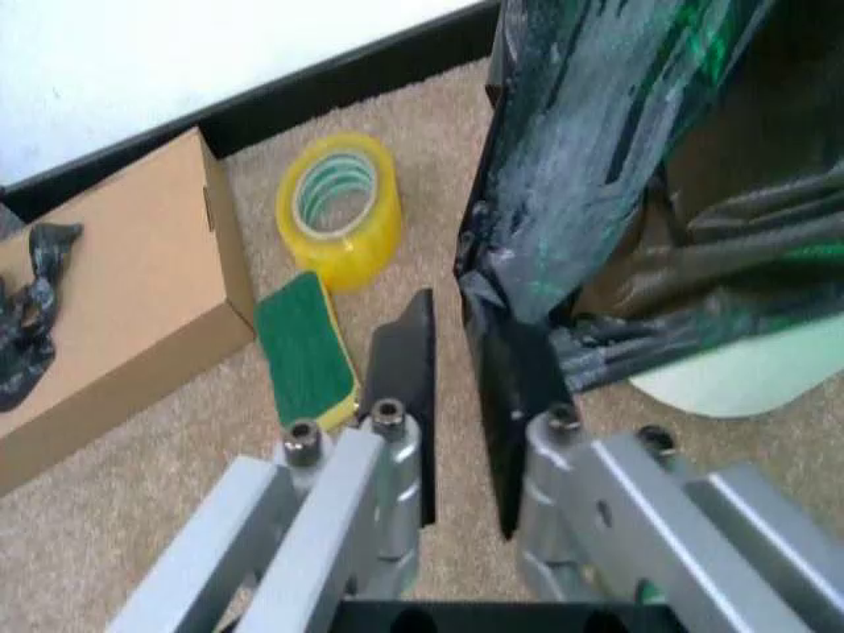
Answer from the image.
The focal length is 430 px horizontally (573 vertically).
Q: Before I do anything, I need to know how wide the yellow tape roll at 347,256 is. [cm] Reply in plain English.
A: The width of the yellow tape roll at 347,256 is 12 cm.
